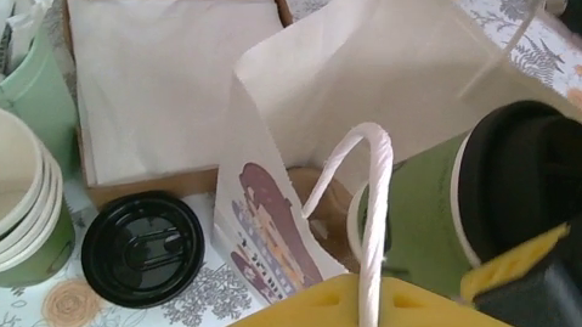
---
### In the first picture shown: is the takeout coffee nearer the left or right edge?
Right

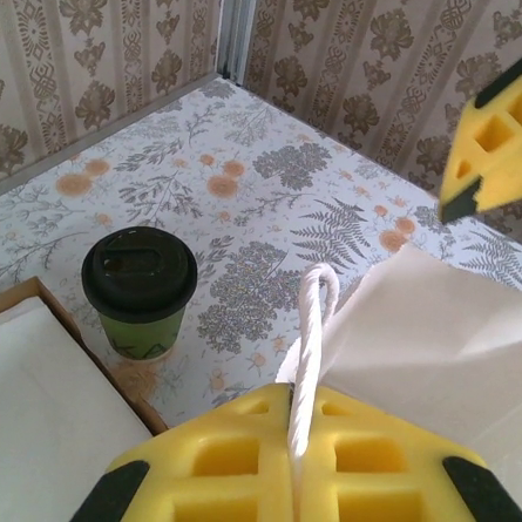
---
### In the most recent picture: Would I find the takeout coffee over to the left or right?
Left

